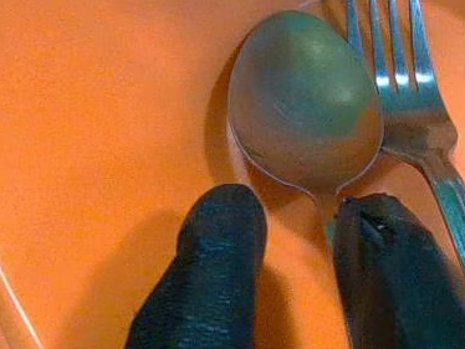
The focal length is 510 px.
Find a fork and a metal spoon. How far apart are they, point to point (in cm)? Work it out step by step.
Fork: at (403, 80), depth ≈ 14.4 cm
Metal spoon: at (303, 104), depth ≈ 12.4 cm
Gap across the image ≈ 3.2 cm
Depth gap = 14.4 - 12.4 = 2.0 cm
Total distance = sqrt(gap across the image^2 + depth gap^2) = sqrt(3.2^2 + 2.0^2) = 3.8 cm
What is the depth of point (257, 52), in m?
0.129
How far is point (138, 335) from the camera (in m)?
0.064
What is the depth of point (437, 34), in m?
0.146
